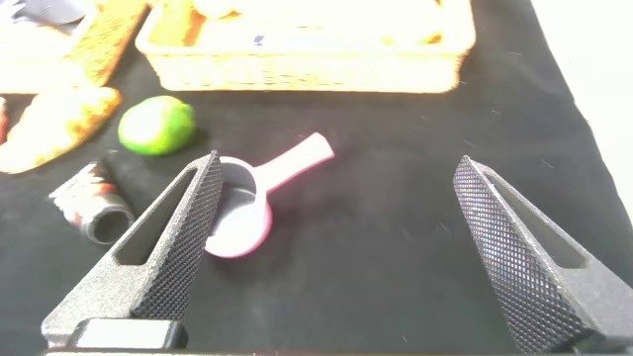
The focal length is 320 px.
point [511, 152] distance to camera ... 35.1 cm
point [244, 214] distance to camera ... 34.5 cm
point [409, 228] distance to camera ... 32.1 cm
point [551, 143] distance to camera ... 35.1 cm
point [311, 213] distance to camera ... 33.9 cm
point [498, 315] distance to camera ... 27.6 cm
